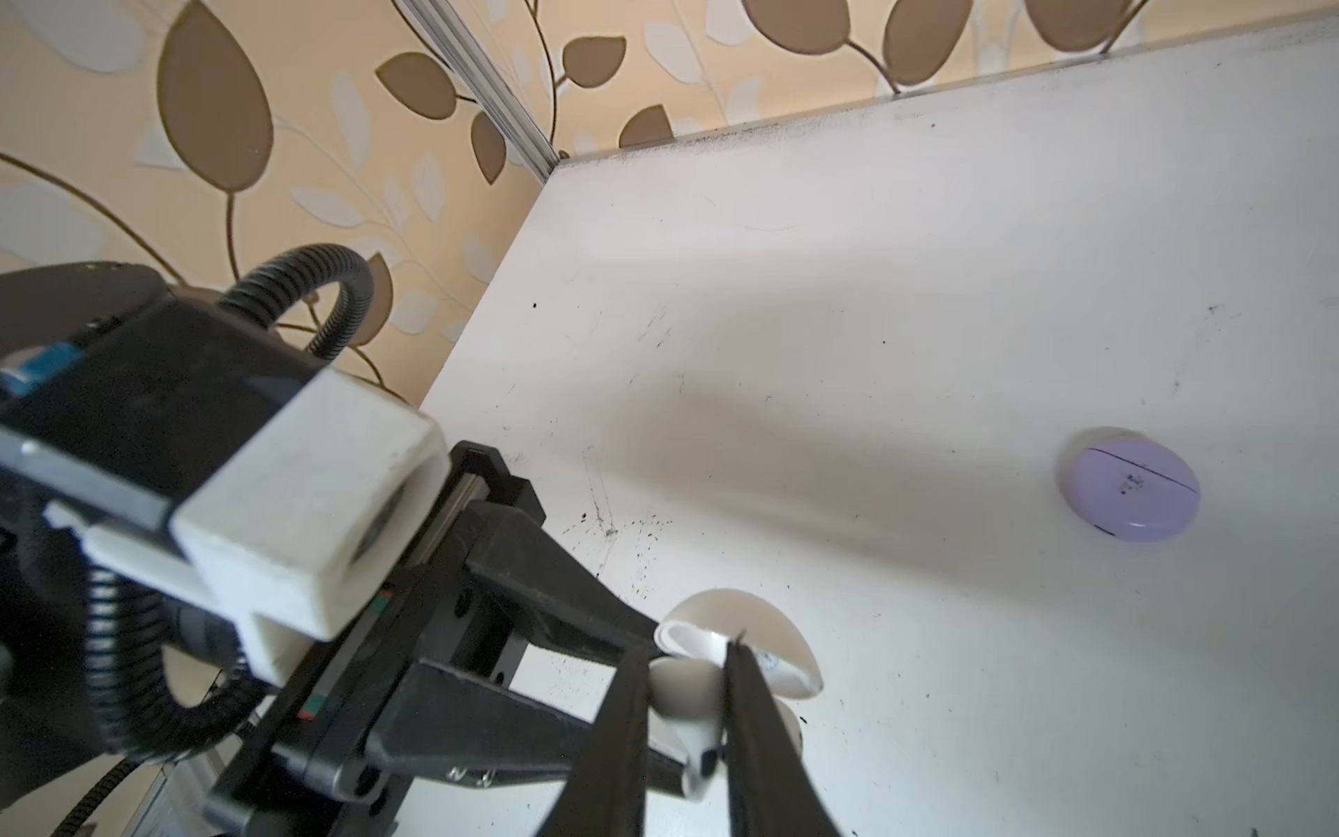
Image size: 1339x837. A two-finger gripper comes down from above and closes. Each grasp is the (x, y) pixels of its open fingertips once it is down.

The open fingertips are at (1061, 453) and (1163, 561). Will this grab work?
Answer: Yes

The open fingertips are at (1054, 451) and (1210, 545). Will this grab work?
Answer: Yes

